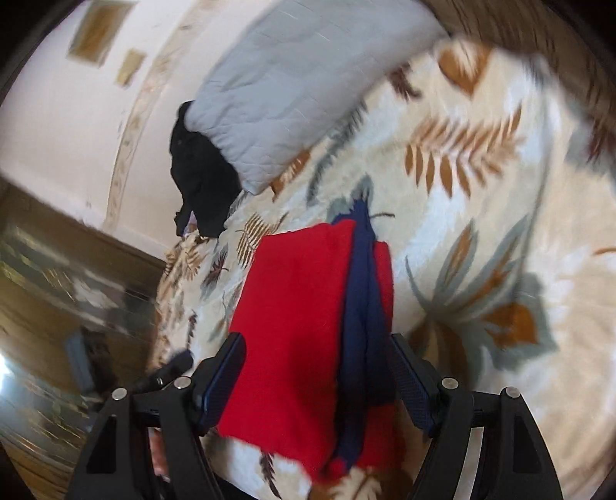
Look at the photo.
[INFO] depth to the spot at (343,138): 35.9 centimetres.
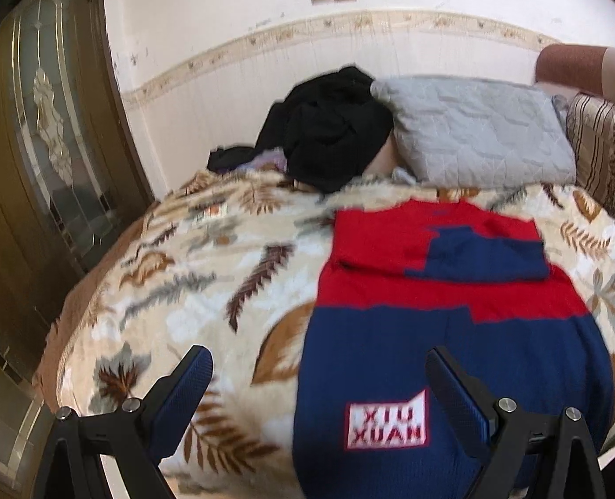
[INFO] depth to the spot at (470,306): 28.5 centimetres.
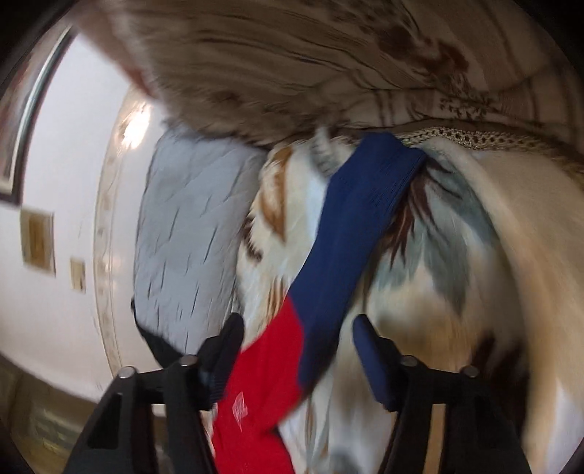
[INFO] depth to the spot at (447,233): 11.5 centimetres.
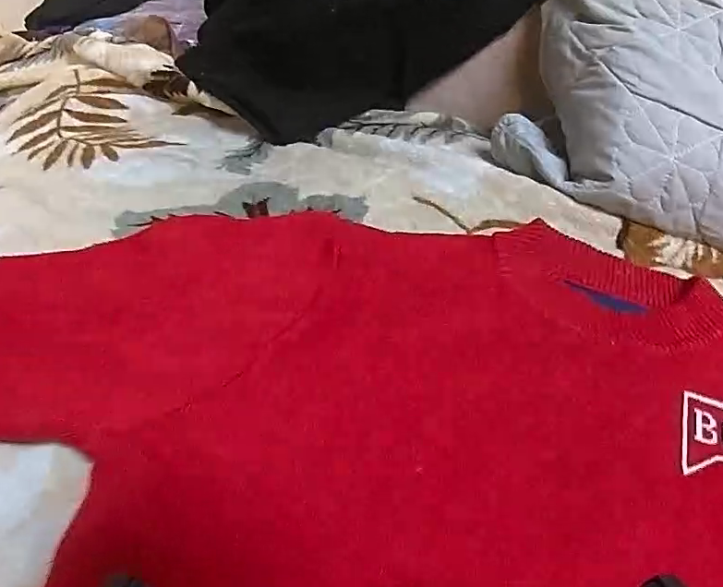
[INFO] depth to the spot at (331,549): 16.9 centimetres.
